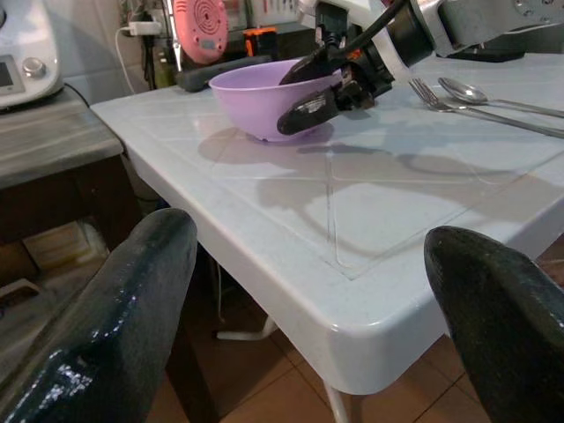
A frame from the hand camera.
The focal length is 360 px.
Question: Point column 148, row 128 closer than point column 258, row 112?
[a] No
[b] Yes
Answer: a

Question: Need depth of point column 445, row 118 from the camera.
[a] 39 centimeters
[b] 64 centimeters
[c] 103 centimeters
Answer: a

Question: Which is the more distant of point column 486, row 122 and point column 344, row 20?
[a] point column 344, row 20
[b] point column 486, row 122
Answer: b

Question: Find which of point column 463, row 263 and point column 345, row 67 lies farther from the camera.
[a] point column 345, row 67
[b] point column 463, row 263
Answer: a

